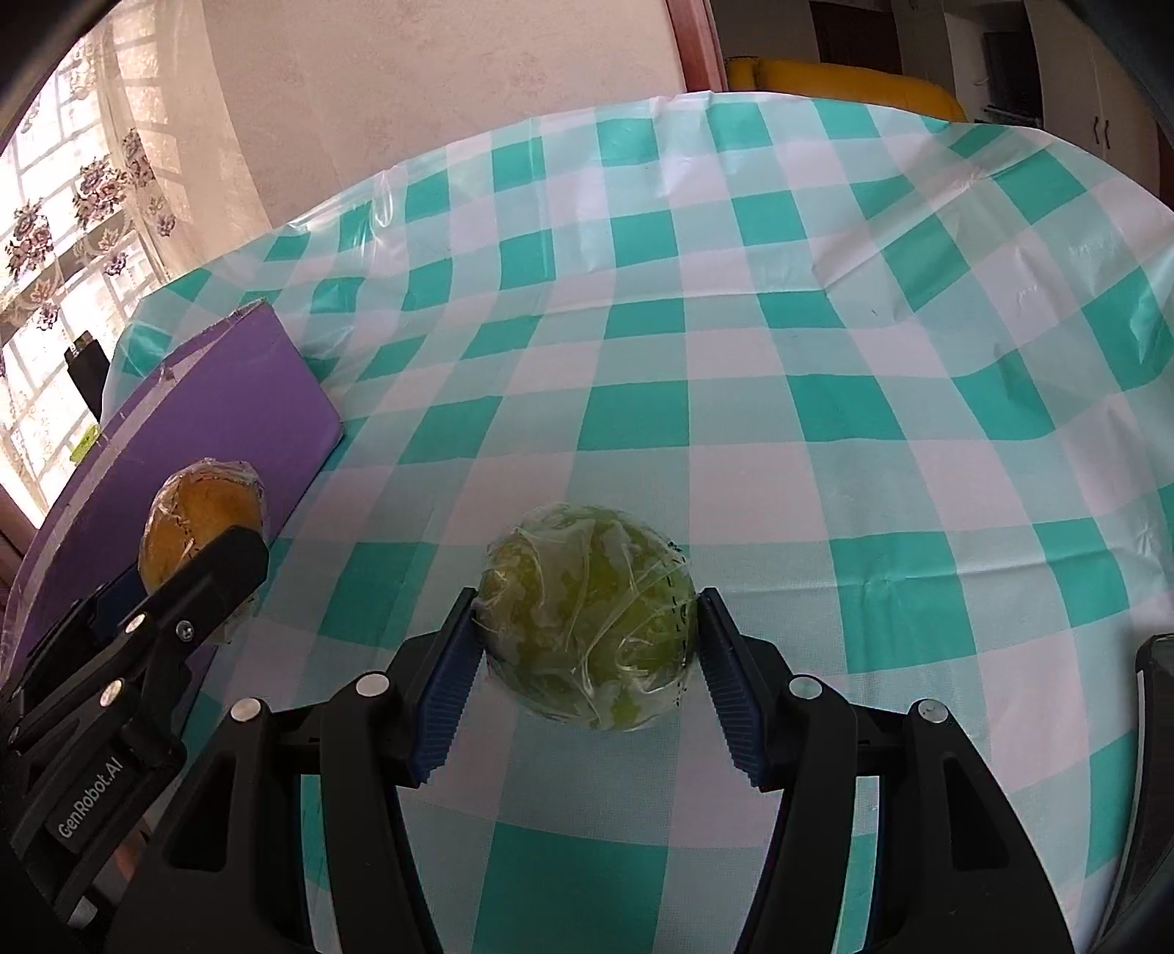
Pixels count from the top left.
As the crow flies, the green fruit located at (585, 597) to the teal-and-white checked cloth located at (866, 352) is 0.252 m.
In terms of distance to the camera, between the teal-and-white checked cloth and the green fruit the larger belongs to the teal-and-white checked cloth.
The width across the green fruit works out to 0.053 m.
